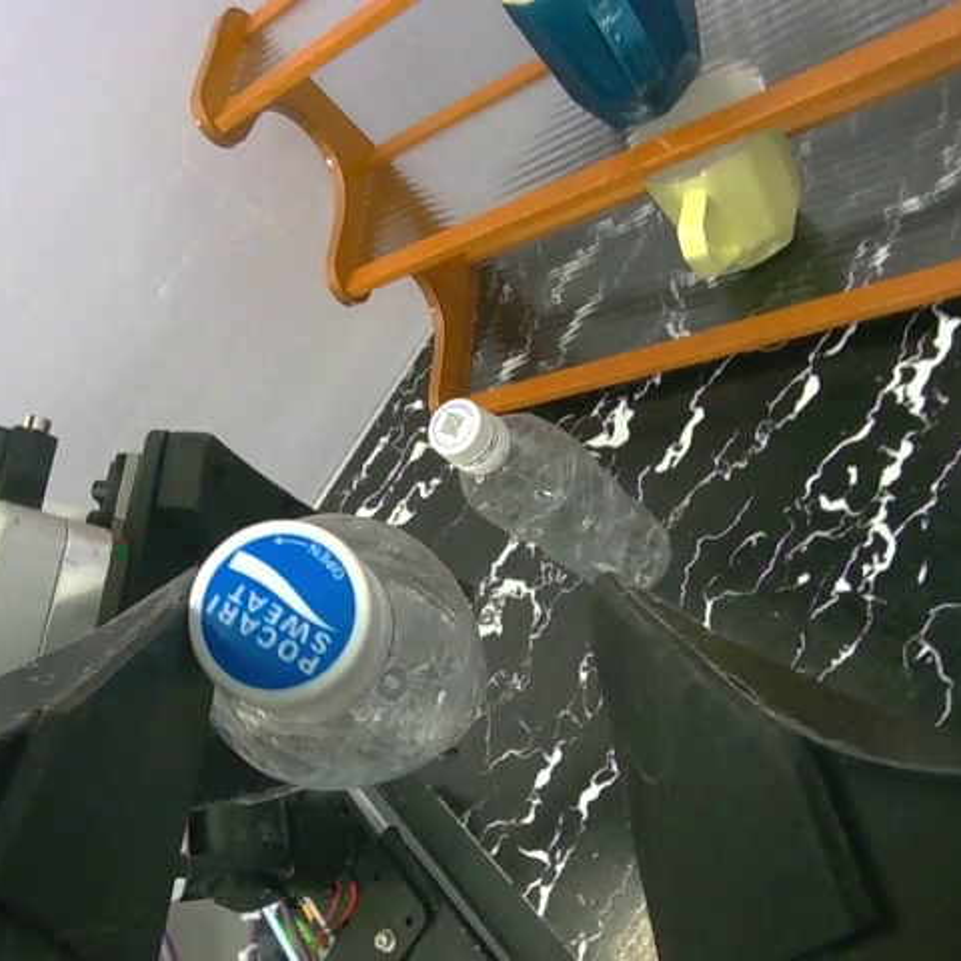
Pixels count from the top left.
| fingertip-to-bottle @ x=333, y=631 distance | 3.5 centimetres |
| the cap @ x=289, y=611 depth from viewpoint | 11.6 centimetres |
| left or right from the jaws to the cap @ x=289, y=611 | Left |
